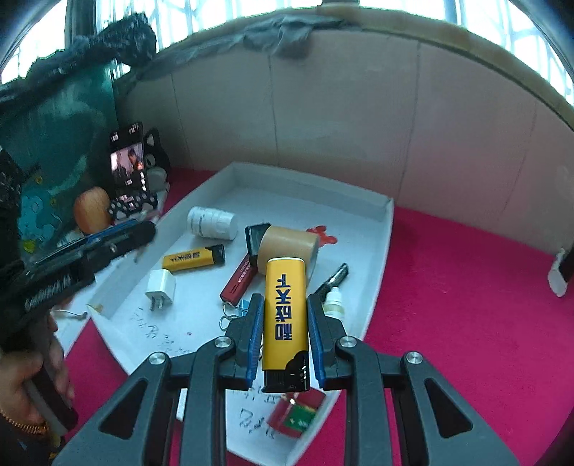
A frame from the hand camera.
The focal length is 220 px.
- front-most of the spot at 252,247, the spot at 368,131: The spot at 252,247
- the spot at 315,140 depth from viewpoint: 29.4 centimetres
- the spot at 470,258 depth estimate: 22.4 centimetres
- the spot at 168,182 distance from viewpoint: 37.4 centimetres
- the spot at 339,408 camera depth: 13.7 centimetres
- the spot at 223,71 observed depth: 25.3 centimetres
- the spot at 315,140 distance from the spot at 223,71: 18.2 centimetres
- the spot at 470,258 to the spot at 252,247 straight line: 28.8 centimetres
